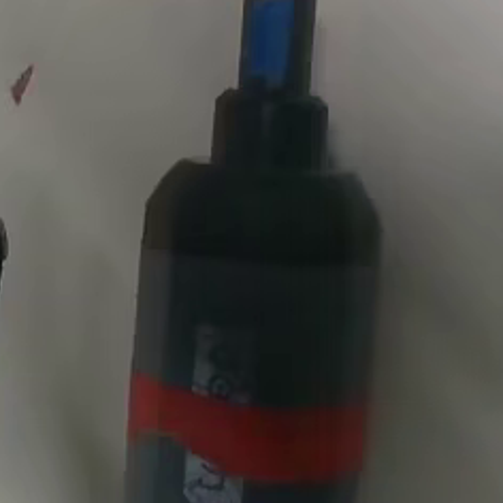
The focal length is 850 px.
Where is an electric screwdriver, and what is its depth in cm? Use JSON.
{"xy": [250, 367], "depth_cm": 10.8}
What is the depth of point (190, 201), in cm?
11.3
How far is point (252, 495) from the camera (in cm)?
10.8
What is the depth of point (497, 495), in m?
0.122
